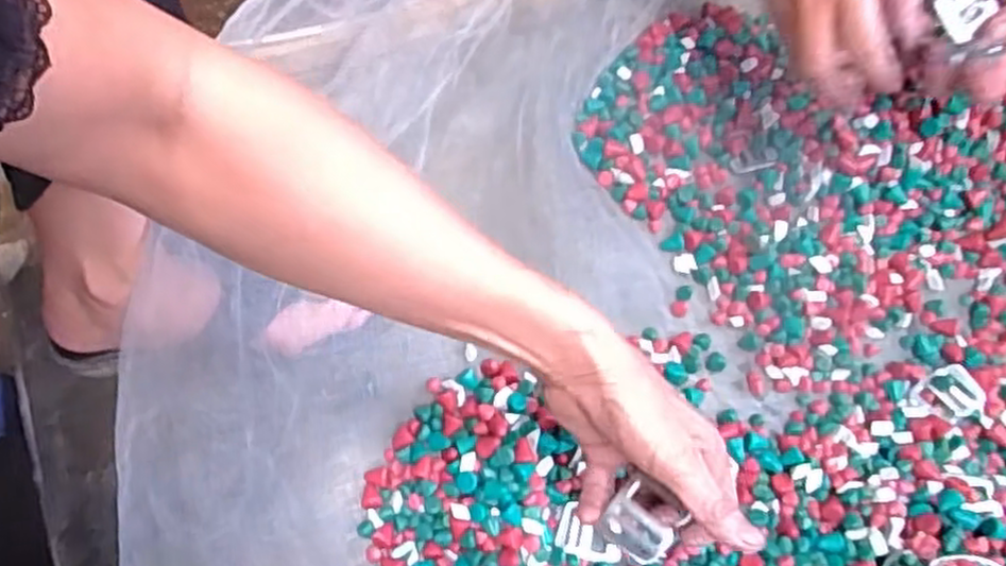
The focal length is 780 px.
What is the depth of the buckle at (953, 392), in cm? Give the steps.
Edges: (911, 396), (986, 396)
Actual size ≈ 5.4 cm
Apparent size = 986 - 911 = 75 px
Depth = focal length * actual size / apparent size = 780 * 5.4 / 75 = 56.2 cm
